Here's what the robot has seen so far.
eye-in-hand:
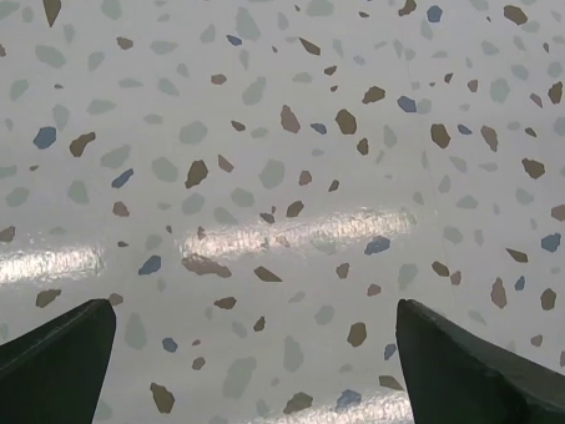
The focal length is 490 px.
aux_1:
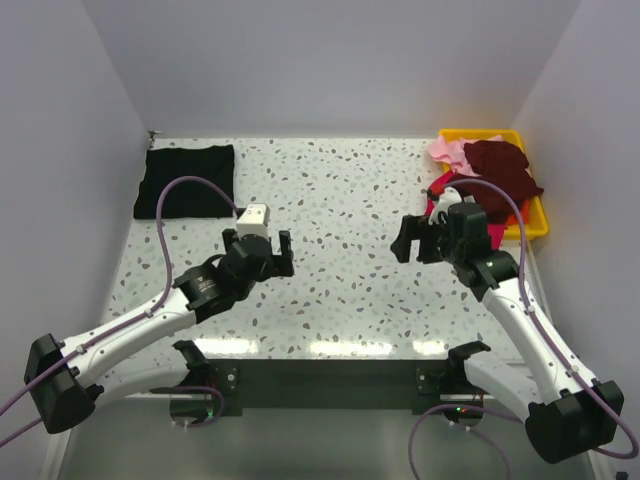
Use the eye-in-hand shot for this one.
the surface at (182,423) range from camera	28 cm
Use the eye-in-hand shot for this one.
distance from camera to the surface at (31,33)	31 cm
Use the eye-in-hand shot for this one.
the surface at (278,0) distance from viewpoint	35 cm
